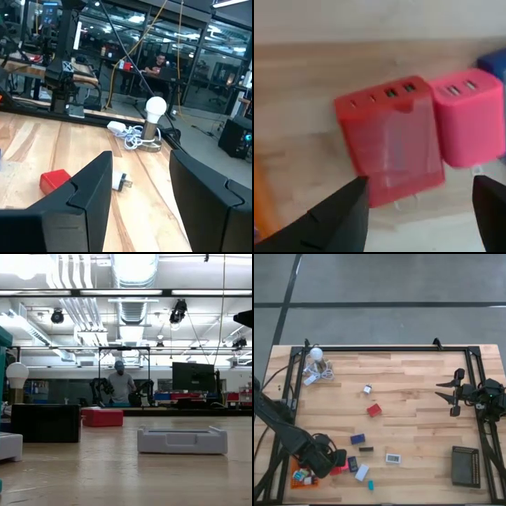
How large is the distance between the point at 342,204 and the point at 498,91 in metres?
0.09

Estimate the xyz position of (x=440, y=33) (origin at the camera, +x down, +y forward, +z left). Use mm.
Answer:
(-45, 141, -29)

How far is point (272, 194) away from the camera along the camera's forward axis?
0.16 meters

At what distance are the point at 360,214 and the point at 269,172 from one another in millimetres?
86

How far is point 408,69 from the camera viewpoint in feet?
0.48

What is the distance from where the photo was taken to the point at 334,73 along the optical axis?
0.456 ft

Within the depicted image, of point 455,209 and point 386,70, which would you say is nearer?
point 386,70

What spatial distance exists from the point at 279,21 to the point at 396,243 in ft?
0.51

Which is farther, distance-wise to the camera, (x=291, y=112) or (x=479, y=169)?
(x=479, y=169)

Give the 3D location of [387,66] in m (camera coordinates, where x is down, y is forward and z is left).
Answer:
(-0.028, 0.143, -0.004)

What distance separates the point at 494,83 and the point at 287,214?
0.431ft

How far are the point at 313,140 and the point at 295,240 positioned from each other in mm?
94

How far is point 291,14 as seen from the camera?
0.12 meters

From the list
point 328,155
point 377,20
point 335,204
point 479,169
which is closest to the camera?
point 335,204

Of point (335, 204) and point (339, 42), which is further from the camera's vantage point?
point (339, 42)

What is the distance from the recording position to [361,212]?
87mm

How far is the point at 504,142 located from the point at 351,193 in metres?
0.09

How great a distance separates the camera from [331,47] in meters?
0.13

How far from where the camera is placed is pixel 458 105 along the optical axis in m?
0.13

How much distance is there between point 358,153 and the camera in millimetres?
135

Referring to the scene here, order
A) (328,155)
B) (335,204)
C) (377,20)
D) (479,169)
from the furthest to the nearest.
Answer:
(479,169) → (328,155) → (377,20) → (335,204)

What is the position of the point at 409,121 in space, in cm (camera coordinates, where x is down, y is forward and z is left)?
(-0.2, 13.4, -1.3)

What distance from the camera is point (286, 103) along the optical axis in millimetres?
140
